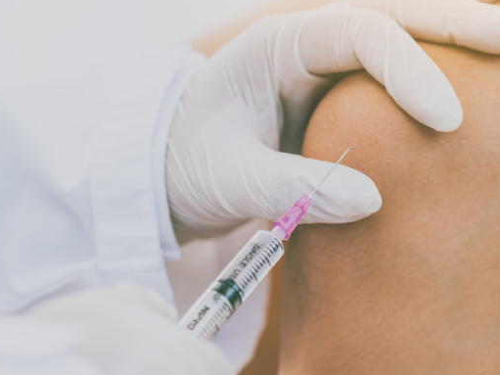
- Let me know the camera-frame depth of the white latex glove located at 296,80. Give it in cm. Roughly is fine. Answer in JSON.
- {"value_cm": 26}
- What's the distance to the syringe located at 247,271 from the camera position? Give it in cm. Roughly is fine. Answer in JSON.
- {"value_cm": 23}
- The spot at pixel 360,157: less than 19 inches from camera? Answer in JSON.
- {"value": true}
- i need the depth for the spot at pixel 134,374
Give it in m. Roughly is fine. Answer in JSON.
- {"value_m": 0.16}
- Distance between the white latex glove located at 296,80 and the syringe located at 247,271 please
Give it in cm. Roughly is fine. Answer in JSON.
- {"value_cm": 8}
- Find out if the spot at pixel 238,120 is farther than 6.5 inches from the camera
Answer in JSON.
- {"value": true}
